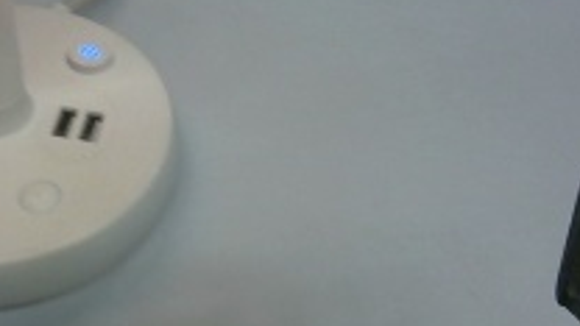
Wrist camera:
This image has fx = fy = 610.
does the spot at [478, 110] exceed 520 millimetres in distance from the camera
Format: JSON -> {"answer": false}
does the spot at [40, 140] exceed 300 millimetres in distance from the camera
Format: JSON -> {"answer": false}
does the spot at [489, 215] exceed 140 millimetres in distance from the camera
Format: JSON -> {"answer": true}
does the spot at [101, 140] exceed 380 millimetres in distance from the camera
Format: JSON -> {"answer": false}
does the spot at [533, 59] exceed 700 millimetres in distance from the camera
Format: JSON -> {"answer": false}
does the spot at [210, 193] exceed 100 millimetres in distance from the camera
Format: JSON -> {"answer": true}
